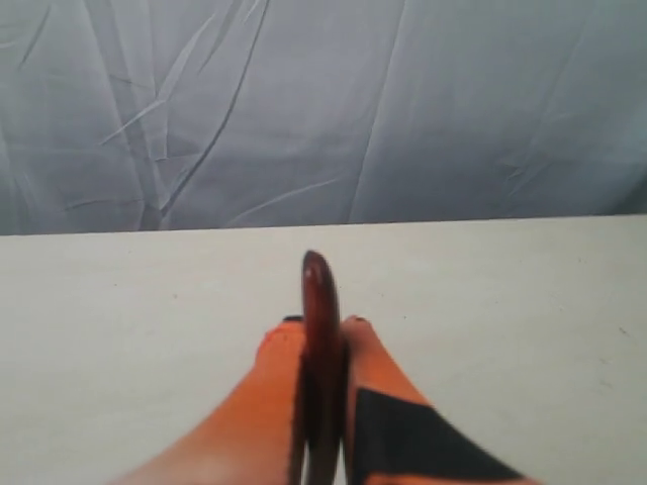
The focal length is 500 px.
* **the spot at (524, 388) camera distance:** 39.3 centimeters.
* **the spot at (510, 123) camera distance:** 65.6 centimeters.
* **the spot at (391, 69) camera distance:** 56.3 centimeters.
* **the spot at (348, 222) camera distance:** 68.5 centimeters.
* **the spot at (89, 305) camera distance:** 37.4 centimeters.
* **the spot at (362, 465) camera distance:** 6.3 centimeters.
